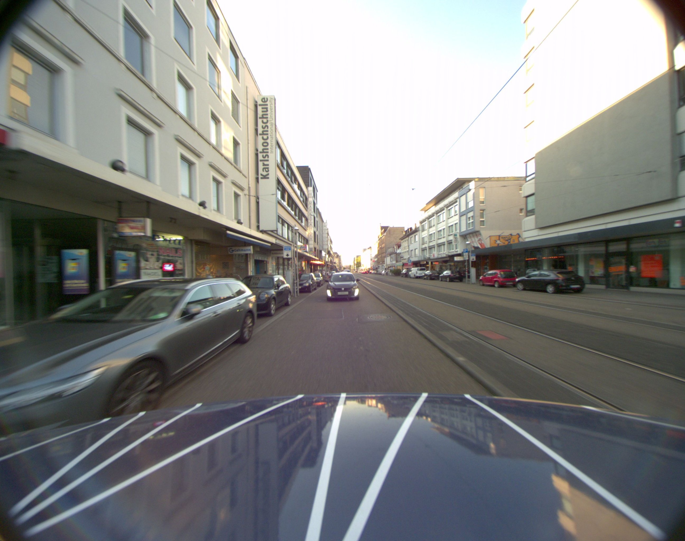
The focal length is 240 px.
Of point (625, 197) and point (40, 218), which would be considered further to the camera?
point (625, 197)

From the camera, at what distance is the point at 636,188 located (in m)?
13.5

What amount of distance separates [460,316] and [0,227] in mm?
11166

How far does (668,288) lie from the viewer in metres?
12.6

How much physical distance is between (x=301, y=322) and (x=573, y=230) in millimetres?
21220

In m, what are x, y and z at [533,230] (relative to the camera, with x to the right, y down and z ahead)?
(16.87, -3.80, 21.35)

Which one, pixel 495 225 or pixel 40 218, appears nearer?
pixel 40 218

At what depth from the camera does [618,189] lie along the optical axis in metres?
14.4

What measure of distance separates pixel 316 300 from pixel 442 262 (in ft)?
108

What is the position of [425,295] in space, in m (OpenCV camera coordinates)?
(4.80, 1.30, 14.13)

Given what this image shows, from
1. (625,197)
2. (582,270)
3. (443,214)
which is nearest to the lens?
(625,197)

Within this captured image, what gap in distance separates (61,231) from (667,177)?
84.7ft

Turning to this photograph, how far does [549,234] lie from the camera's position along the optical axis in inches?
779

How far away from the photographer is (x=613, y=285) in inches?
710

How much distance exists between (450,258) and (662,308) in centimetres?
2589

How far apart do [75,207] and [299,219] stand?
28.9 m

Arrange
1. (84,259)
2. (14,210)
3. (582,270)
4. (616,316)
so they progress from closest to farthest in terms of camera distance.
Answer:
(14,210)
(84,259)
(616,316)
(582,270)

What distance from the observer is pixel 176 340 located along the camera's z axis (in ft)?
10.3

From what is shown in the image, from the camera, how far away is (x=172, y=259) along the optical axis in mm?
9186

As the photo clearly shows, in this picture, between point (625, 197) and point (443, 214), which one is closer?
point (625, 197)

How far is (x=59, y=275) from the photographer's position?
20.9ft

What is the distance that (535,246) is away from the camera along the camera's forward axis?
18957 millimetres

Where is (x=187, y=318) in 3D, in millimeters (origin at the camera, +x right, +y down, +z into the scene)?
(-2216, 645, 3402)
